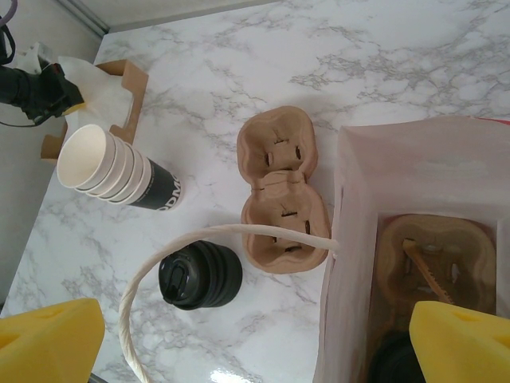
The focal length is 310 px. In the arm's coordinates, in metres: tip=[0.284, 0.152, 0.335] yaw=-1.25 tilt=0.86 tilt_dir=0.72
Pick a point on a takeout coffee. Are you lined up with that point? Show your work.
Takeout coffee: at (394, 363)
Where the gripper would land if lowered straight down: (340, 310)
Error right in the image: about 0.028 m
Error up in the image: about -0.037 m
Image right, in the arm's axes = (cos(yaw), sin(yaw)) = (cos(-1.25), sin(-1.25)) = (0.315, -0.949)
Image up, in the arm's axes = (-sin(yaw), cos(yaw)) = (0.949, 0.315)
Move = error right * image right + error up * image up = 0.028 * (0.315, -0.949) + (-0.037) * (0.949, 0.315) = (-0.026, -0.038) m
Target = tip + move = (0.284, 0.152) + (-0.026, -0.038) = (0.258, 0.114) m
Distance to move = sqrt((-0.026)^2 + (-0.038)^2) = 0.046 m
Lined up (within 0.02 m)? 0.046 >= 0.02, so no
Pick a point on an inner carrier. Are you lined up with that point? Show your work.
Inner carrier: at (434, 255)
Where the gripper would land if lowered straight down: (340, 310)
Error right in the image: about 0.077 m
Error up in the image: about 0.058 m
Image right, in the arm's axes = (cos(yaw), sin(yaw)) = (cos(-1.25), sin(-1.25)) = (0.315, -0.949)
Image up, in the arm's axes = (-sin(yaw), cos(yaw)) = (0.949, 0.315)
Move = error right * image right + error up * image up = 0.077 * (0.315, -0.949) + 0.058 * (0.949, 0.315) = (0.079, -0.055) m
Target = tip + move = (0.284, 0.152) + (0.079, -0.055) = (0.363, 0.097) m
Distance to move = sqrt(0.079^2 + (-0.055)^2) = 0.096 m
Lined up (within 0.02 m)? 0.096 >= 0.02, so no
